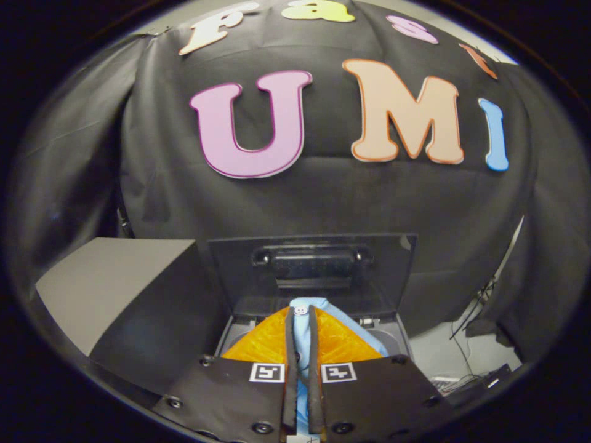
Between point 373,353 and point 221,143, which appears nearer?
point 373,353

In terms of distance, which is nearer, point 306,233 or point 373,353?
point 373,353

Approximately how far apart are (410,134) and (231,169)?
0.434 m

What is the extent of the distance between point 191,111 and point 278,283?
0.525 metres

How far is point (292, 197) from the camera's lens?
0.476m

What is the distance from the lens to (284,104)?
0.374 m

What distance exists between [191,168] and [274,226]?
28.7 centimetres

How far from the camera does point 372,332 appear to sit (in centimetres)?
31.7

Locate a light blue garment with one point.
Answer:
(302, 336)

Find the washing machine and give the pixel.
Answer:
(381, 336)

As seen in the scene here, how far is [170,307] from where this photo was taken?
22.1cm

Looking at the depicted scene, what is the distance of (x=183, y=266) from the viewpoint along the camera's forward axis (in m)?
0.280

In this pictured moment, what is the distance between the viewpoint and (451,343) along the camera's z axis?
53.9cm

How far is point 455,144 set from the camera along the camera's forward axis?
14.05 inches

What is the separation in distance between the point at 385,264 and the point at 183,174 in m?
0.539

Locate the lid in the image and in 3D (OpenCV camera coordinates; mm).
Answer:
(311,267), at (26, 88, 323)

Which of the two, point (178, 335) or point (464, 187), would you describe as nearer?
point (178, 335)

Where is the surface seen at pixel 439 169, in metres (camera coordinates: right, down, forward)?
(0.359, -0.156, 0.397)

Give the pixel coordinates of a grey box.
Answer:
(111, 289)

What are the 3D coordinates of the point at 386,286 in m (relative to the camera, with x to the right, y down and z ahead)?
(0.167, 0.137, 0.328)

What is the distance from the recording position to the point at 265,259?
0.327 m
